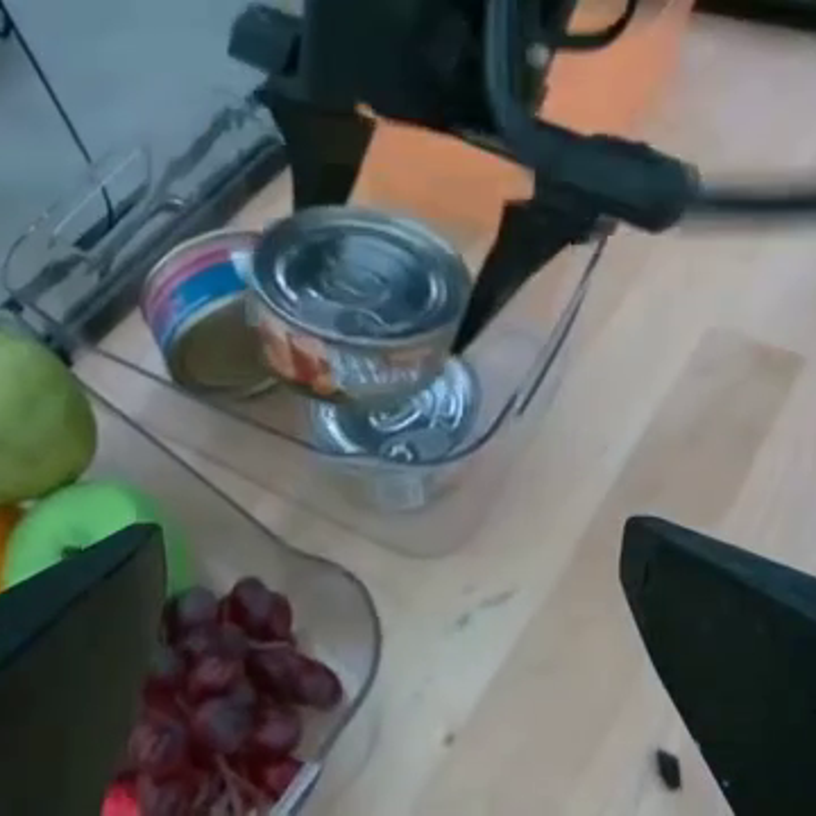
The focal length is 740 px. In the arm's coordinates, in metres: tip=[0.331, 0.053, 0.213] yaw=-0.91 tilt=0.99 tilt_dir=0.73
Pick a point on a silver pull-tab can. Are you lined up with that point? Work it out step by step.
Silver pull-tab can: at (361, 282)
Spot straight below the gripper: (413, 801)
Gap right in the picture ≈ -0.006 m
Gap up in the picture ≈ 0.159 m
Picture right, in the arm's axes = (cos(yaw), sin(yaw)) = (cos(-0.91), sin(-0.91)) = (0.614, -0.790)
Picture up, in the arm's axes = (-sin(yaw), cos(yaw)) = (0.790, 0.614)
Move = gap right × picture right + gap up × picture up = -0.006 × (0.614, -0.790) + 0.159 × (0.790, 0.614) = (0.122, 0.102) m
Goal = tip + move = (0.331, 0.053) + (0.122, 0.102) = (0.453, 0.155) m
Length of the move = √(0.122² + 0.102²) = 0.159 m
Lined up (within 0.02 m)? 0.159 ≥ 0.02, so no
